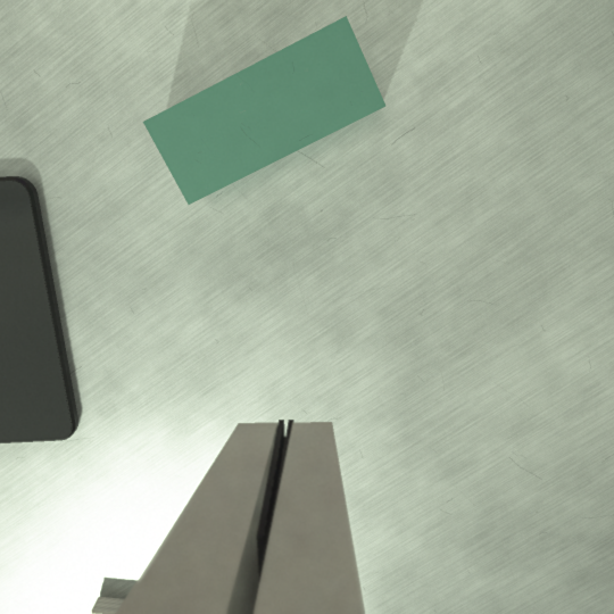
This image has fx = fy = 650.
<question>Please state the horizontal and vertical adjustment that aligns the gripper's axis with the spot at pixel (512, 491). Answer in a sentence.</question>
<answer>To line the gripper up with the spot at pixel (512, 491), it should move 11.9cm right and 19.0cm down.</answer>
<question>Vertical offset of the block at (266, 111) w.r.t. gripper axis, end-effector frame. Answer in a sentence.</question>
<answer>The TCP, moving up or down in the tool frame to center on the block at (266, 111), needs to go 4.7cm up.</answer>
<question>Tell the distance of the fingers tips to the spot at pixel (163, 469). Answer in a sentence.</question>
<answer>The distance separating the spot at pixel (163, 469) from the fingertips is 33.0cm.</answer>
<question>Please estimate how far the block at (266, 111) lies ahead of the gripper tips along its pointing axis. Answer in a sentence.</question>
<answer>The block at (266, 111) lies ahead of the gripper tips, along the gripper axis, by 23.4cm.</answer>
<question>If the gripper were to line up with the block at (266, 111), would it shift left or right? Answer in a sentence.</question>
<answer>Compared with the jaws, the block at (266, 111) is off to the left.</answer>
